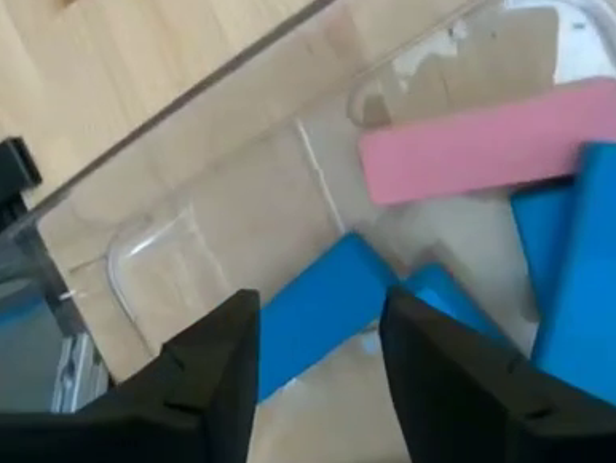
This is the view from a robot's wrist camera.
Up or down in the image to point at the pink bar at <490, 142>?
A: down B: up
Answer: B
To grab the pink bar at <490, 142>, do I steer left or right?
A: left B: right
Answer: B
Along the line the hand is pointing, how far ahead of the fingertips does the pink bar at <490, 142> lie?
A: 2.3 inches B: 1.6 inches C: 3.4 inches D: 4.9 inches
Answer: A
